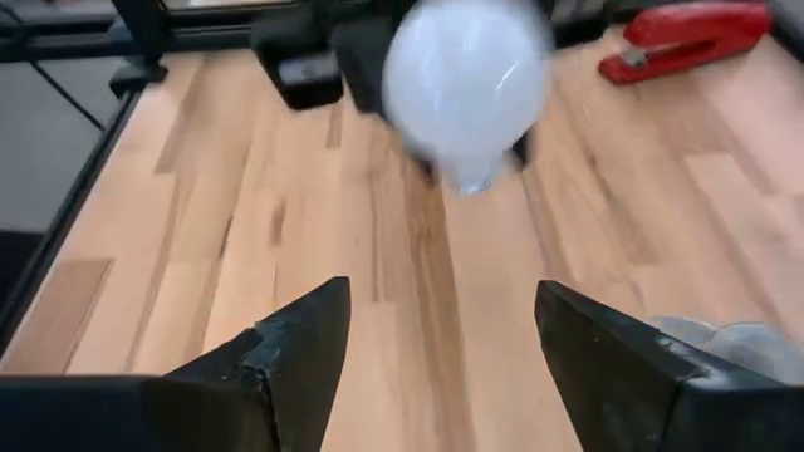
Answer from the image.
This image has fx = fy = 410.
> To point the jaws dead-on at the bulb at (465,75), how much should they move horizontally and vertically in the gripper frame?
0.8 centimeters right, 5.5 centimeters up
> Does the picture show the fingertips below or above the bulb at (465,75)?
below
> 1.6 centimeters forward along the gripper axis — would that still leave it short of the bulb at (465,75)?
yes
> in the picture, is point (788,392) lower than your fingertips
yes
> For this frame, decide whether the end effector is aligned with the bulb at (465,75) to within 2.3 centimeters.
no
